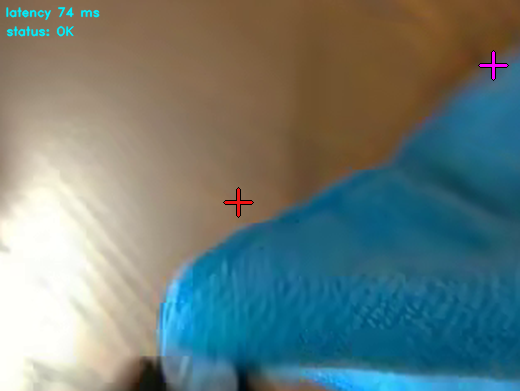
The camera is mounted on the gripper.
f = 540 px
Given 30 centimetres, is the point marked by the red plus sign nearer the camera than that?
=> Yes
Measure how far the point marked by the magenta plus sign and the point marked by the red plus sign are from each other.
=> 11.4 centimetres
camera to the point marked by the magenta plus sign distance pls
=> 22.5 centimetres
